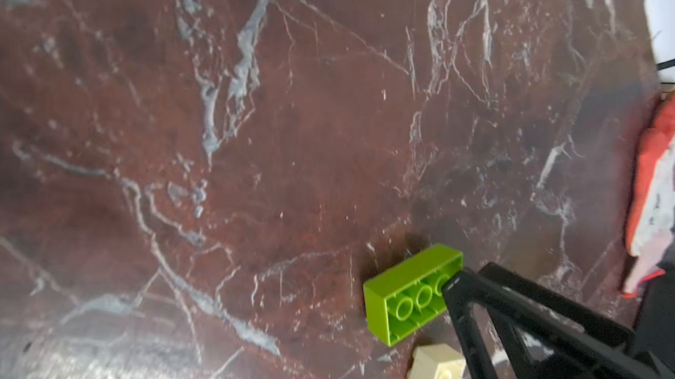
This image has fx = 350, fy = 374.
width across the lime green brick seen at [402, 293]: 0.040 m
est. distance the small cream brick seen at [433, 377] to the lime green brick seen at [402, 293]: 0.072 m
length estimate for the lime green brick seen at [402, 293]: 0.068 m
